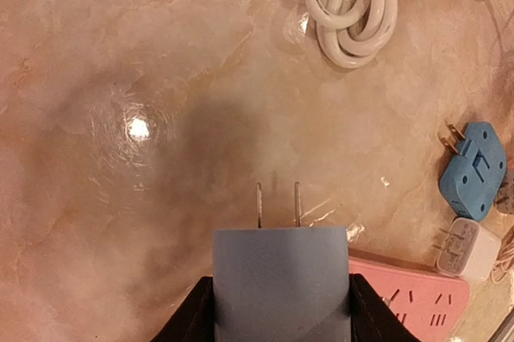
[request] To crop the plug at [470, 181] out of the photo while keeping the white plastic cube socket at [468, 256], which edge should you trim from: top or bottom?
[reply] top
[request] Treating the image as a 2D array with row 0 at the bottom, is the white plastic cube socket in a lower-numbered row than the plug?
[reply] yes
